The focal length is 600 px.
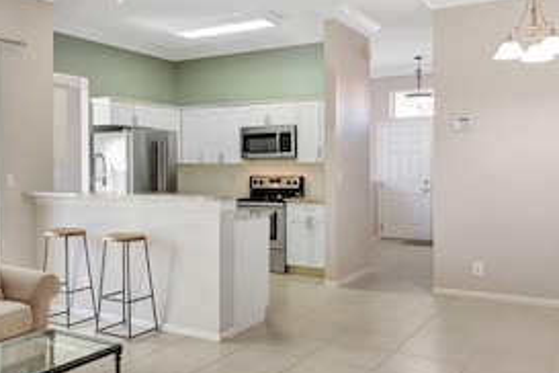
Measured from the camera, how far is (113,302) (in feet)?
16.0

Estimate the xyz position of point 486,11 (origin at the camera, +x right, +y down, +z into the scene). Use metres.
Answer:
(1.87, -1.66, 6.16)

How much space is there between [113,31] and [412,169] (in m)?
5.98

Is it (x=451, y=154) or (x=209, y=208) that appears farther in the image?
(x=451, y=154)

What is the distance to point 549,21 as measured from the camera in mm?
5914

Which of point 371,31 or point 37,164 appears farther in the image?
point 371,31

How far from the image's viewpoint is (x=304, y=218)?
7.44 meters

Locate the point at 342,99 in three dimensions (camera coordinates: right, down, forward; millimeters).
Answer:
(642, -973, 6943)

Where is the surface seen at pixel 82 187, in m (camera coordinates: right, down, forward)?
(-2.38, 0.01, 6.94)

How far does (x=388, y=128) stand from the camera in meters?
11.0

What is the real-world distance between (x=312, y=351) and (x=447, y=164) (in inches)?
108

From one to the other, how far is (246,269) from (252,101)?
12.2 feet

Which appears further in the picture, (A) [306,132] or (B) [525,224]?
(A) [306,132]

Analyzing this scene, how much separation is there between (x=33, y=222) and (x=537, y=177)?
4568mm

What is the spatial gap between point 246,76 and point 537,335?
4766mm

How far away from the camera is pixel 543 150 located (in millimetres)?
6014

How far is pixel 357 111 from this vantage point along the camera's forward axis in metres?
7.48

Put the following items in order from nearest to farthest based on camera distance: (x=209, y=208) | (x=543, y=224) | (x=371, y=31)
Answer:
1. (x=209, y=208)
2. (x=543, y=224)
3. (x=371, y=31)

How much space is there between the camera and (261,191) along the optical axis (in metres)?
8.16

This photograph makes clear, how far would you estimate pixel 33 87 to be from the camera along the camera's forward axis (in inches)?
199

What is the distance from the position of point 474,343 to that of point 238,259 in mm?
1794

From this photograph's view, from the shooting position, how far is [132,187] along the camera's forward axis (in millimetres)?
7022

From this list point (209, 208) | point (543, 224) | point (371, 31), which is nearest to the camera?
point (209, 208)
